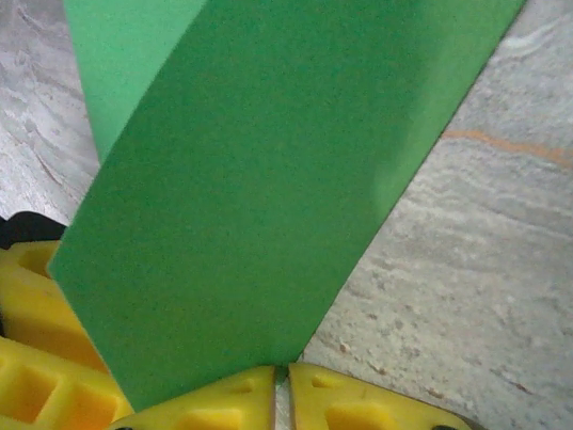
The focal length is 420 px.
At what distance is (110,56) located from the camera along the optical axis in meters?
0.115

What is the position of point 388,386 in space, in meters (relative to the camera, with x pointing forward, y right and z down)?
(0.076, 0.019, 0.032)

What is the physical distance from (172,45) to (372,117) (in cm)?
5.7

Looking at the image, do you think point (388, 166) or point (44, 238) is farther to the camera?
point (44, 238)

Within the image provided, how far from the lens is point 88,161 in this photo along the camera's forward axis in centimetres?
14.2

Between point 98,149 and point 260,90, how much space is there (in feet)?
0.312

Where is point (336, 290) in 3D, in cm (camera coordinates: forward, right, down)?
(7.9, 0.9, 1.4)

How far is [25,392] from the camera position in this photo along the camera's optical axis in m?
0.081

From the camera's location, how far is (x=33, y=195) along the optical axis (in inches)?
7.54

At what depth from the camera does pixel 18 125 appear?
0.602 feet

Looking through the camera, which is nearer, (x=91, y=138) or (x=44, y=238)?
(x=44, y=238)

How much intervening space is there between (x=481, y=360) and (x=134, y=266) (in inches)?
2.17

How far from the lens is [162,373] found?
0.074 metres

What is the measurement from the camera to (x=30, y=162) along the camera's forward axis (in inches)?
7.24

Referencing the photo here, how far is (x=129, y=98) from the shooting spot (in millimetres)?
112

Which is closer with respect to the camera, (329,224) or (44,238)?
(329,224)

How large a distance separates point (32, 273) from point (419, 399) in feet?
0.298

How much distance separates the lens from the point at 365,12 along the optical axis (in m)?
0.053

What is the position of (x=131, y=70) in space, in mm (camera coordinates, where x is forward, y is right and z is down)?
(109, -40, -38)

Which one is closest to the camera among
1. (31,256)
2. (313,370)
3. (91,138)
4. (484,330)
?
(484,330)

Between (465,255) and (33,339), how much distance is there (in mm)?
103

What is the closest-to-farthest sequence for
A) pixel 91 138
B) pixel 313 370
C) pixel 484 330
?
pixel 484 330
pixel 313 370
pixel 91 138
